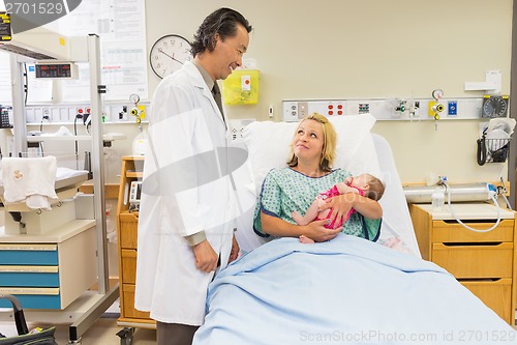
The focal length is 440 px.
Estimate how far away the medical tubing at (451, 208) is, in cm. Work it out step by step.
Edge pixels: (441, 177), (495, 228)
Real size ≈ 43.1 cm
Size in pixels = √((495 - 441)² + (228 - 177)²) = 74 px
Depth = focal length · real size / size in pixels = 440 · 43.1 / 74 = 256.3 cm
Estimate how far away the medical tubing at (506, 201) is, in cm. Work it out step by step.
Edge pixels: (502, 194), (510, 209)
Real size ≈ 11.8 cm
Size in pixels = √((510 - 502)² + (209 - 194)²) = 17 px
Depth = focal length · real size / size in pixels = 440 · 11.8 / 17 = 305.4 cm
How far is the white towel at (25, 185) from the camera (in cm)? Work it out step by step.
Edge pixels: (0, 179), (55, 179)
Real size ≈ 26.0 cm
Size in pixels = 55 - 0 = 55 px
Depth = focal length · real size / size in pixels = 440 · 26.0 / 55 = 208.0 cm
